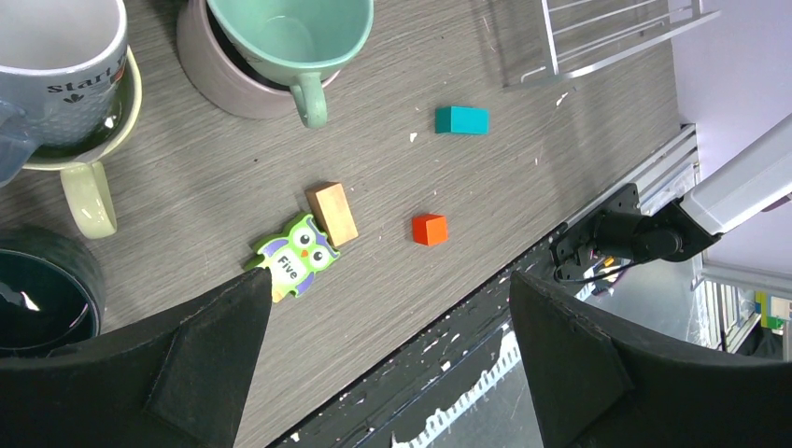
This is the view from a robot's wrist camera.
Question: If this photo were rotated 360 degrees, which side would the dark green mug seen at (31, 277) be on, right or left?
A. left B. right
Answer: A

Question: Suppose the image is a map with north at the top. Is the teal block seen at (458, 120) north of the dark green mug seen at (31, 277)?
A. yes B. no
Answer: A

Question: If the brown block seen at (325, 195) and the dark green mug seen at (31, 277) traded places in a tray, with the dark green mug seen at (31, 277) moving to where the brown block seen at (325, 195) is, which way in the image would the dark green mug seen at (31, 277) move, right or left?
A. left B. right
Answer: B

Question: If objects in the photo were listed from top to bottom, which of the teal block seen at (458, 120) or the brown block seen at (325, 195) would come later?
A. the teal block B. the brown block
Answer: B

